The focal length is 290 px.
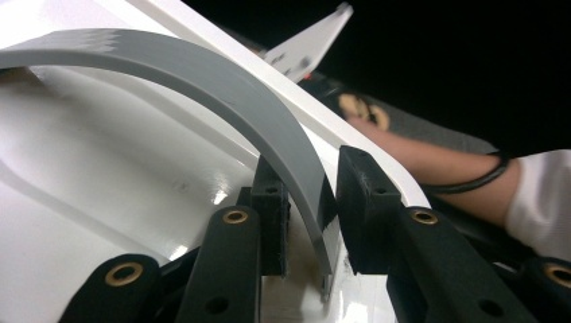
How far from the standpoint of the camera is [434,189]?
13.68 inches

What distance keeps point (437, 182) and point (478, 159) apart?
59 millimetres

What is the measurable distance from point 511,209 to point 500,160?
0.190ft

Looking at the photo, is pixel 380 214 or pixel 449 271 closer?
pixel 449 271

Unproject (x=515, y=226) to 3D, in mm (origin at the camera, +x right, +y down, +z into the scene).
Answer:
(268, 76, 338)

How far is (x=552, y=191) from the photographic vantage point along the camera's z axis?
0.315 metres

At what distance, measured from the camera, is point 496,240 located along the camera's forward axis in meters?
0.361

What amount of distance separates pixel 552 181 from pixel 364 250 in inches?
14.23

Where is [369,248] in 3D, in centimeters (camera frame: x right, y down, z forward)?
(2.3, 2.4, 8.1)

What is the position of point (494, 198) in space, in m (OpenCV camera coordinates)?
(0.244, 0.043, 0.338)

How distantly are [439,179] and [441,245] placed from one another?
1.022 feet

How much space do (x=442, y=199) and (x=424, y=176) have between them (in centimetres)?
5.2

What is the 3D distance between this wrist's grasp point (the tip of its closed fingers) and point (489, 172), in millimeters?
320

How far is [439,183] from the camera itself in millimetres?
342

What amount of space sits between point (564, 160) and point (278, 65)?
0.333 m

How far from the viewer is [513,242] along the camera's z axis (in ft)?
1.186

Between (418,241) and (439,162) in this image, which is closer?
(418,241)

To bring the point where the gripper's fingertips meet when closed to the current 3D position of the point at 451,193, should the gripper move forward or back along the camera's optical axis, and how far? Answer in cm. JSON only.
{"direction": "forward", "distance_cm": 23.1}

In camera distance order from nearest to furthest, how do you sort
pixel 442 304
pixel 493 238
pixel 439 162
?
1. pixel 442 304
2. pixel 439 162
3. pixel 493 238

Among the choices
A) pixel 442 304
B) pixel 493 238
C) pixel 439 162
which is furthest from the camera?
pixel 493 238

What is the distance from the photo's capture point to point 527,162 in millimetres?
345

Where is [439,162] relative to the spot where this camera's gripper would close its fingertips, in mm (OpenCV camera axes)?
(165, -7, 217)

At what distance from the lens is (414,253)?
0.063 metres

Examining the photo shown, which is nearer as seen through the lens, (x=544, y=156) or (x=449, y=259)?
(x=449, y=259)

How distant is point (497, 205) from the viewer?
33.9 cm

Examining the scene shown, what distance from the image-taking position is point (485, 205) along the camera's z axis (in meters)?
0.344
